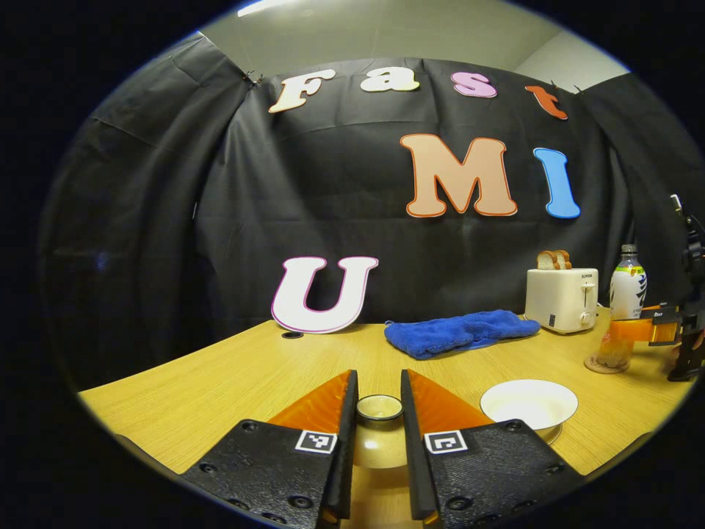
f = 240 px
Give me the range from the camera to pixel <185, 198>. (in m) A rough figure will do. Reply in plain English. In camera coordinates, pixel <185, 198> has a depth of 0.61 metres.
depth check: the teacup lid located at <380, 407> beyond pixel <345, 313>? nope
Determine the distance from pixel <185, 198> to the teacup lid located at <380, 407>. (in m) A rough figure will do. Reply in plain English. A string stretched from pixel <185, 198> to the teacup lid located at <380, 407> would measure 0.83 metres.
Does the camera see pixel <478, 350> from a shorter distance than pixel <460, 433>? nope
